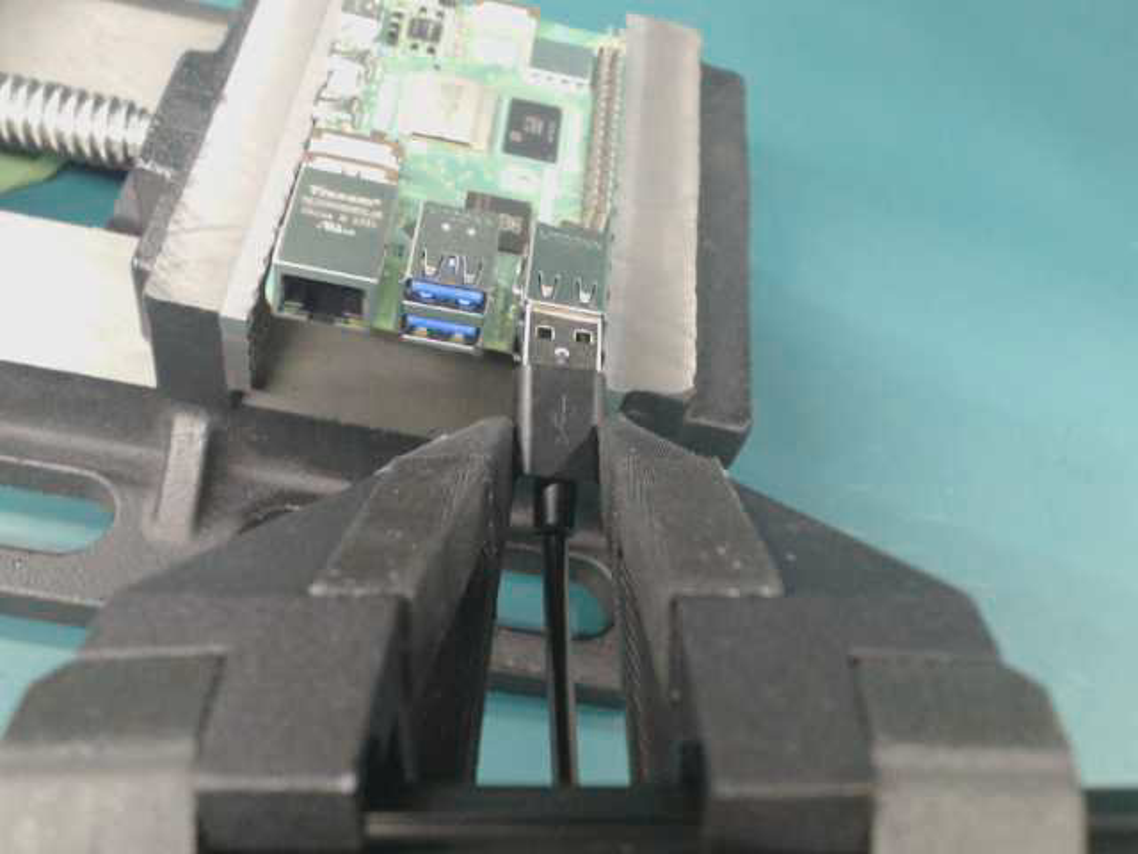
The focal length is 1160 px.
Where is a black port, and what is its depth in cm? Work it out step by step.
Location: (329, 303)
Edges: (285, 293), (362, 310)
Size in the image = √((362 - 285)² + (310 - 293)²) = 79 px
Real size ≈ 1.3 cm
Distance from the camera = focal length · real size / size in the image = 1160 · 1.3 / 79 = 19.1 cm
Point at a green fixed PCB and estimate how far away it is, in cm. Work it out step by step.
Location: (472, 128)
Edges: (310, 141), (610, 201)
Size in the image = √((610 - 310)² + (201 - 141)²) = 306 px
Real size ≈ 5.8 cm
Distance from the camera = focal length · real size / size in the image = 1160 · 5.8 / 306 = 22.0 cm
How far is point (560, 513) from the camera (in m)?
0.171
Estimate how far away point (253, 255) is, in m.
0.201
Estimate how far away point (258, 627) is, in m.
0.083
